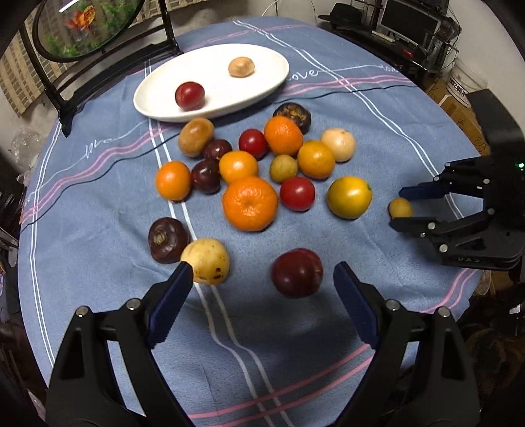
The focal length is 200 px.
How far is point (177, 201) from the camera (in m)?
0.194
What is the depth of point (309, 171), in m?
0.183
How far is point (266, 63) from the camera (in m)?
0.287
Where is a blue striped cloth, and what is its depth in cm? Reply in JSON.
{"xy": [295, 329], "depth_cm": 13.8}
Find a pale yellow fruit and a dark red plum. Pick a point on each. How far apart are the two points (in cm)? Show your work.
Pale yellow fruit: pixel (207, 261), depth ≈ 13.8 cm
Dark red plum: pixel (297, 272), depth ≈ 13.1 cm
Gap in the image plane ≈ 6.4 cm
Depth gap = 13.8 - 13.1 = 0.7 cm
Total distance = sqrt(gap in the image plane^2 + depth gap^2) = sqrt(6.4^2 + 0.7^2) = 6.4 cm
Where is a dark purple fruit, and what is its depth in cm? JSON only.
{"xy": [167, 239], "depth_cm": 15.9}
